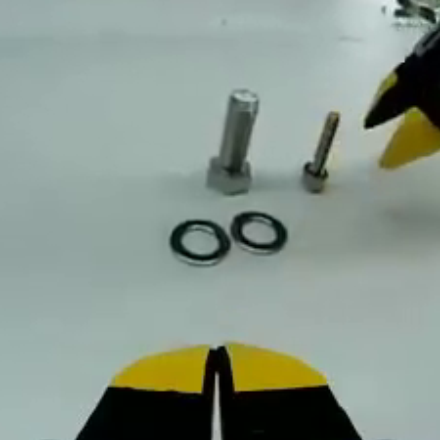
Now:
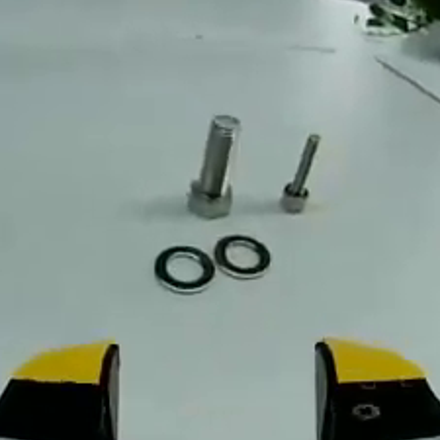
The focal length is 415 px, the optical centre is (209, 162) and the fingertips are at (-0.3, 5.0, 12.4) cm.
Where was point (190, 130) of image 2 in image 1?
[211, 110]
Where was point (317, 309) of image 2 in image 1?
[329, 291]
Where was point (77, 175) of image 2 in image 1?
[97, 151]
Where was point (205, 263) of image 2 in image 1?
[221, 237]
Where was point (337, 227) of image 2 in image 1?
[354, 209]
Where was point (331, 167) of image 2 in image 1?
[352, 149]
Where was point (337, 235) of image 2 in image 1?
[354, 217]
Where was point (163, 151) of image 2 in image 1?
[183, 132]
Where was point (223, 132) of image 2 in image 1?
[242, 106]
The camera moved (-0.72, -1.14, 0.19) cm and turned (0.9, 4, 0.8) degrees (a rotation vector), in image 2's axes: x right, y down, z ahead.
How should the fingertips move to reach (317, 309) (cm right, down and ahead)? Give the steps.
Match in image 1: (329, 291)
Lens distortion: too large to triangulate
Estimated depth: about 22.7 cm
Right of the camera: about 6.3 cm
Down from the camera: about 8.7 cm
Offset = (right, down, depth) - fingertips = (6.3, 8.7, 22.7) - (-0.3, 5.0, 12.4) = (6.6, 3.7, 10.3) cm
Would closing now pinch that exact spot? no
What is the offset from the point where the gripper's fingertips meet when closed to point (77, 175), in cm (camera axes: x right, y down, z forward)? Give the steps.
Match in image 1: (97, 151)
Lens distortion: small
Corrected for the turn = (97, 151) rotated by (-0.9, -4, -0.8) degrees = (65, 159)
Parallax in y = 159 - 175 = -16 px
Pixels from centre = 159 - 162 = -3 px
Depth = (focal length * move down - pixels from centre * move ahead) / parallax = (415 * (-1.14) - (-3) * 0.19) / (-16) = (-473.1 - (-0.57)) / (-16) = -472.53 / (-16) = 29.5 cm
Right of the camera: about -9.8 cm
Down from the camera: about 0.9 cm
Offset = (right, down, depth) - fingertips = (-9.8, 0.9, 29.5) - (-0.3, 5.0, 12.4) = (-9.5, -4.1, 17.1) cm
Would closing now pinch that exact spot? no
